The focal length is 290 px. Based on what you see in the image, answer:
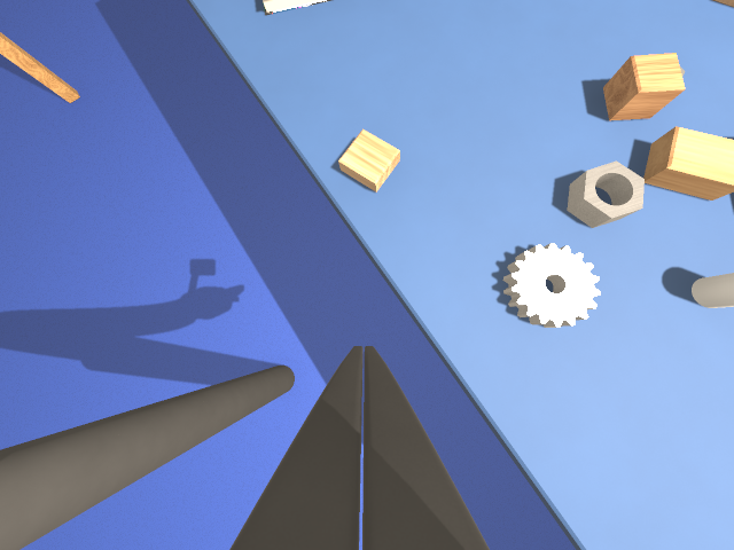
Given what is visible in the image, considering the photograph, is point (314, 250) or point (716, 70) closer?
point (716, 70)

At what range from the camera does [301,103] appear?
22.0 cm

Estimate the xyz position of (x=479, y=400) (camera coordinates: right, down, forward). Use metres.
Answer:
(0.066, 0.074, 0.171)

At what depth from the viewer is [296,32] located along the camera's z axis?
232 millimetres

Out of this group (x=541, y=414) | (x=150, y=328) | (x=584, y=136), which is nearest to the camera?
(x=541, y=414)

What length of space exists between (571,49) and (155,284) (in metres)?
1.250

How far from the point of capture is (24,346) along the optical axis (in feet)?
3.421

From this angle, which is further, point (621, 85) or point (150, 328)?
point (150, 328)

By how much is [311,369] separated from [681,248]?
0.917 meters

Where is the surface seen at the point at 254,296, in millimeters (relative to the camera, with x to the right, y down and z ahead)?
(-391, 73, 1013)

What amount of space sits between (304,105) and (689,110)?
0.264m

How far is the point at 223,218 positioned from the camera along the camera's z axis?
3.539ft

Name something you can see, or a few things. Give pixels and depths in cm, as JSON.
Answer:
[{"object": "gear", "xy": [563, 281], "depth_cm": 16.9}, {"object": "block", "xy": [369, 159], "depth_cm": 19.1}, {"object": "nut", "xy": [615, 186], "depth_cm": 18.2}, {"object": "cube", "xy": [643, 86], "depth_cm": 17.3}]

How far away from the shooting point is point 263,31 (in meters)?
0.235

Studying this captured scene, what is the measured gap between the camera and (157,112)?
46.88 inches

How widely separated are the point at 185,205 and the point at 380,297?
0.810 meters

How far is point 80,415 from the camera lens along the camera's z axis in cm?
98.1

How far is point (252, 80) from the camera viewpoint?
0.744 ft
